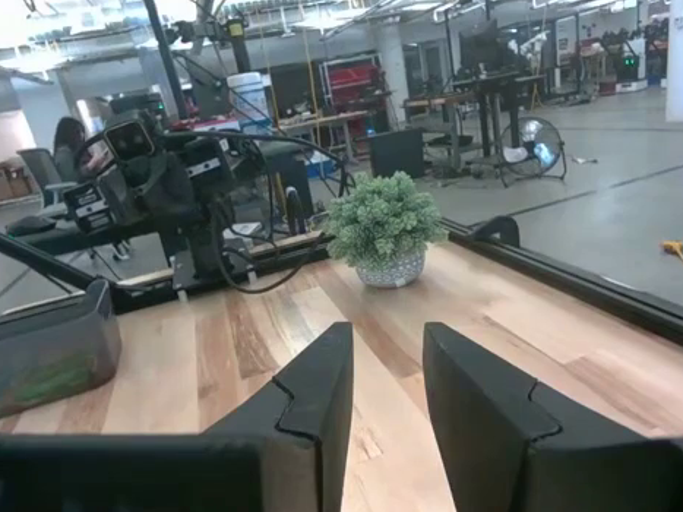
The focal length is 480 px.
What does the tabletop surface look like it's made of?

Wood or wood-look planks

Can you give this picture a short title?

Robot Workbench in a Busy Workshop

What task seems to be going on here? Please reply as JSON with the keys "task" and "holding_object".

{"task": "unclear; an open gripper is held over a tabletop", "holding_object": false}

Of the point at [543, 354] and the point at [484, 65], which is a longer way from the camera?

the point at [484, 65]

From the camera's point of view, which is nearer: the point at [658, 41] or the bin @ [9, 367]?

the bin @ [9, 367]

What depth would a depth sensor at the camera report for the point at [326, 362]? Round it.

8 cm

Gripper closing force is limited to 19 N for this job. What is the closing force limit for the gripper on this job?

The gripper's closing force is limited to 19 N.

